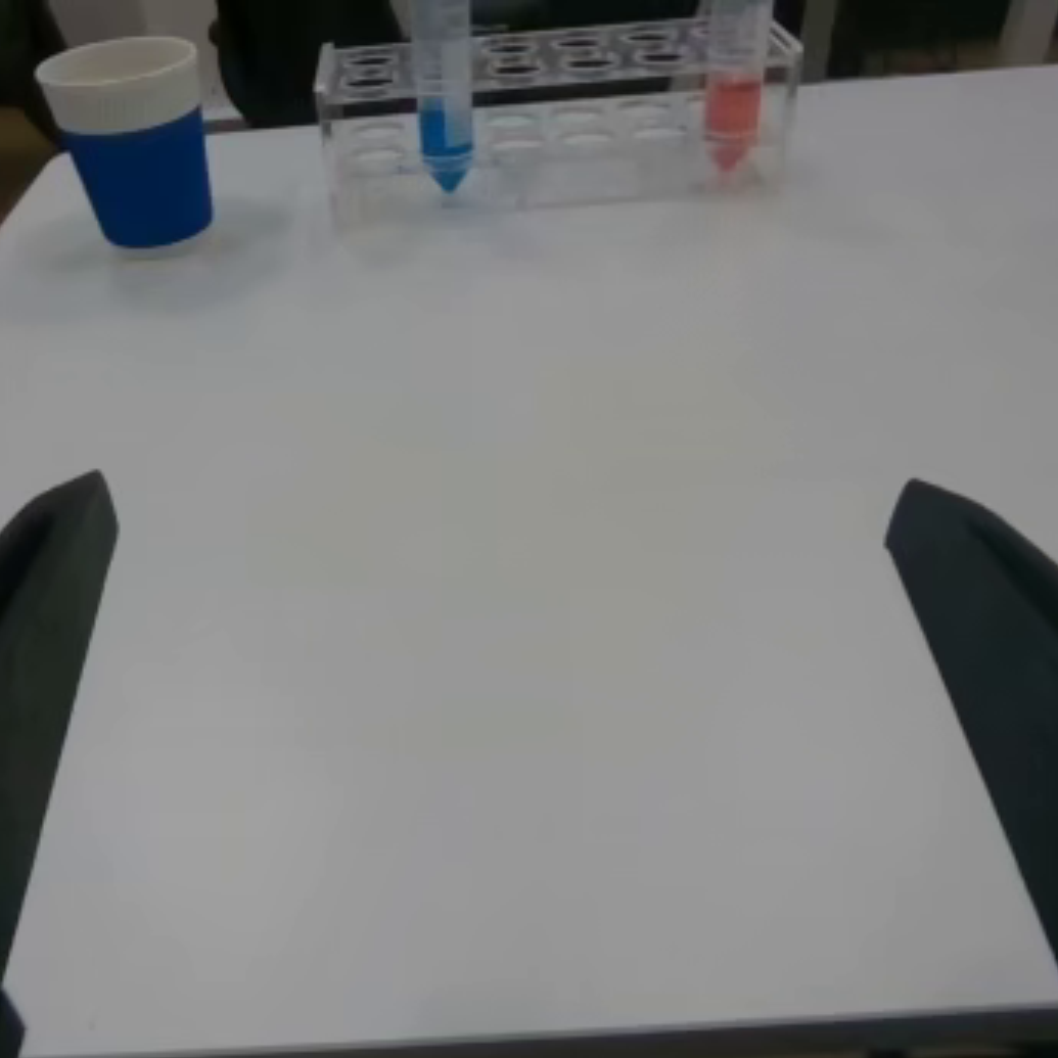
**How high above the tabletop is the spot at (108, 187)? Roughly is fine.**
4 cm

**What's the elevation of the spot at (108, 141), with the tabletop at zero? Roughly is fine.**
6 cm

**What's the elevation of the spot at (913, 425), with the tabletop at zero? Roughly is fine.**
0 cm

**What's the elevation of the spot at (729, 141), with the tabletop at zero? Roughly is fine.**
3 cm

